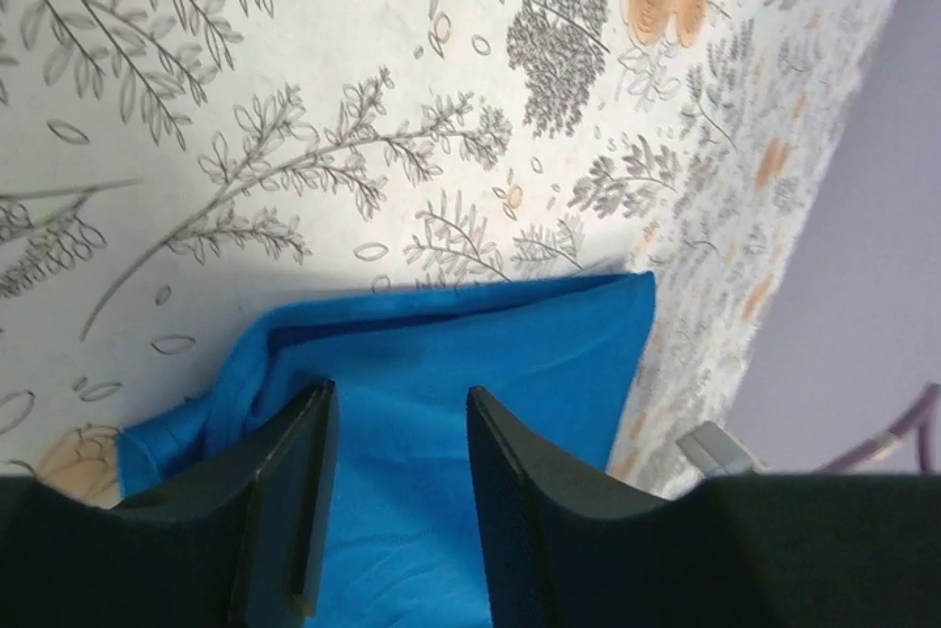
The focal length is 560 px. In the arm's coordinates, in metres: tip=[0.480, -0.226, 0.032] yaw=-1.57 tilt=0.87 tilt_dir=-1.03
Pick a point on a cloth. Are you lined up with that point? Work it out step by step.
Cloth: pixel (535, 339)
Where the gripper would land, going straight down: (360, 370)
Gap right in the picture ≈ 0.085 m
Gap up in the picture ≈ -0.021 m (measured parallel to the ground, though from here the point appears above the landing spot)
Picture right, in the arm's axes = (cos(yaw), sin(yaw)) = (cos(-1.57), sin(-1.57)) = (0.001, -1.000)
Picture up, in the arm's axes = (-sin(yaw), cos(yaw)) = (1.000, 0.001)
Move = gap right * picture right + gap up * picture up = 0.085 * (0.001, -1.000) + (-0.021) * (1.000, 0.001) = (-0.021, -0.085) m
New position = tip + move = (0.480, -0.226) + (-0.021, -0.085) = (0.459, -0.311) m
Length of the move = sqrt((-0.021)^2 + (-0.085)^2) = 0.088 m
Lined up (within 0.02 m)? 0.088 >= 0.02, so no
